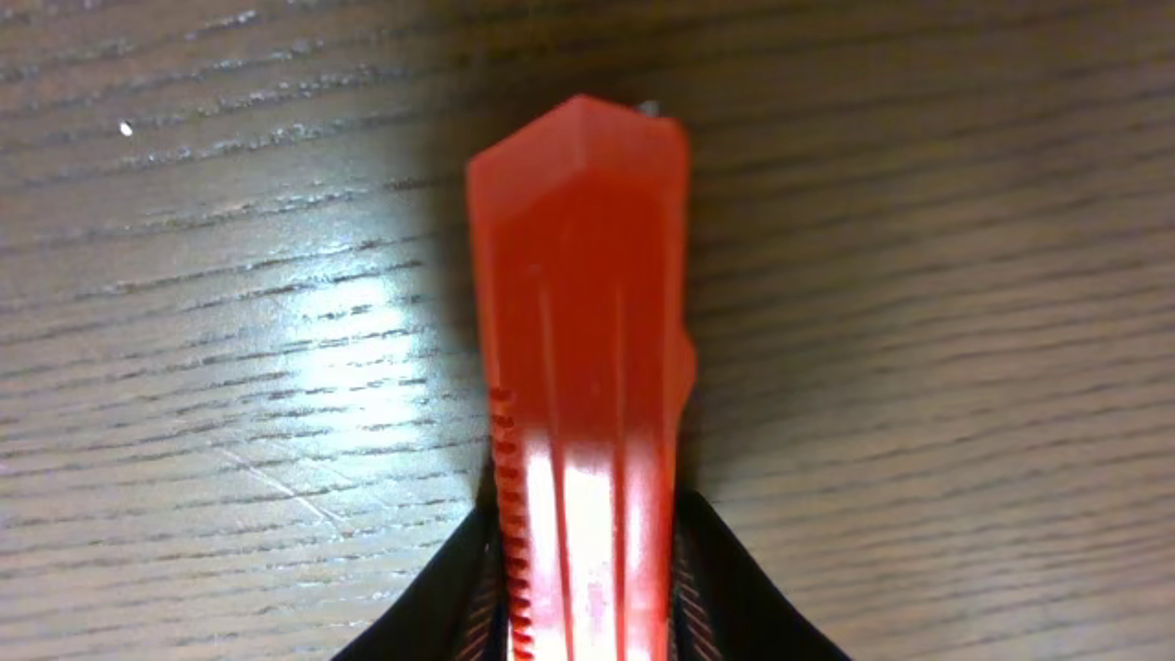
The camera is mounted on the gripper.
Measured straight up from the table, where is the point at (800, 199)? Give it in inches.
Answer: About 0.0 inches.
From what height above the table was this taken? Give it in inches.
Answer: About 2.8 inches.
